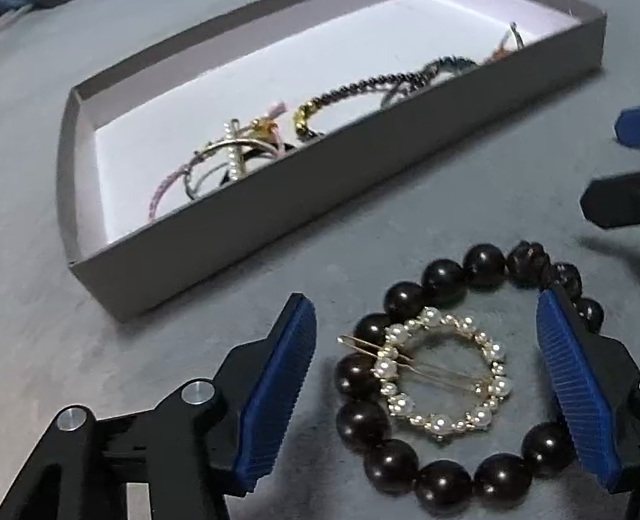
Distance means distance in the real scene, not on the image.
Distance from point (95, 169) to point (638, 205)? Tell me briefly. Around 11 inches.
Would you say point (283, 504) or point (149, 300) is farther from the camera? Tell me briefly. Point (149, 300), by depth.
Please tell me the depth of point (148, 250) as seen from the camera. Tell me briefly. Depth: 6 inches.
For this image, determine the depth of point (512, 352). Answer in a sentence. The depth is 5 inches.
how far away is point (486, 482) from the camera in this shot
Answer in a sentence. The depth is 4 inches.
